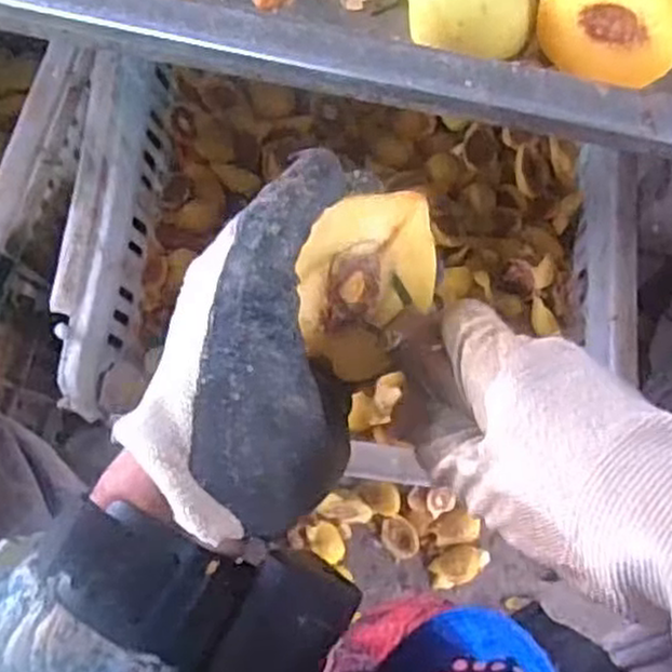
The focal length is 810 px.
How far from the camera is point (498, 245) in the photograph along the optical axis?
1.944 ft

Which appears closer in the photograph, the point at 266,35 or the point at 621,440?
the point at 621,440

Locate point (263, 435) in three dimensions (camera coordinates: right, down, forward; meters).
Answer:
(-0.025, 0.034, 0.280)

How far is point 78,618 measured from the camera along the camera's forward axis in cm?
25.6

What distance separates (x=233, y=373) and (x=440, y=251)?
0.332 m

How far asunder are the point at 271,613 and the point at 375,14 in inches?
11.67

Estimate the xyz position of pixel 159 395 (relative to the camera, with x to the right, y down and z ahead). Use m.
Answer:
(-0.059, 0.020, 0.278)

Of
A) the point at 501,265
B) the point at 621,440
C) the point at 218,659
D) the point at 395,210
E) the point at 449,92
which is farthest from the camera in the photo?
the point at 501,265

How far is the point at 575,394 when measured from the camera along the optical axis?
0.260 metres

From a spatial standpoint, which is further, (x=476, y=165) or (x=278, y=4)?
(x=476, y=165)

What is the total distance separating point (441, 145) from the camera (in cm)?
61.8

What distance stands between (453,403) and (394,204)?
79 mm

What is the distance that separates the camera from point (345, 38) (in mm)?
355

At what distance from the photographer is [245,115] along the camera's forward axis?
0.638 metres

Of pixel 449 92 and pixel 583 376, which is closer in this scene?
pixel 583 376

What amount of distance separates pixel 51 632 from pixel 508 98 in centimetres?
26.8

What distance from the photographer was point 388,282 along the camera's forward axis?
1.042ft

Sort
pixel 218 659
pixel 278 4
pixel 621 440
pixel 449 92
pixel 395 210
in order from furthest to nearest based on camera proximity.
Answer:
pixel 278 4, pixel 449 92, pixel 395 210, pixel 218 659, pixel 621 440

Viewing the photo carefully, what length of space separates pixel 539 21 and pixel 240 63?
148 mm

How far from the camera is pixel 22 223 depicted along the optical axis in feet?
1.903

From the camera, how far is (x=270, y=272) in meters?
0.282

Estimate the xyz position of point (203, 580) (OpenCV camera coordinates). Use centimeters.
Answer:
(-4.3, 8.0, 27.5)

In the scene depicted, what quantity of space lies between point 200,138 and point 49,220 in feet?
0.423
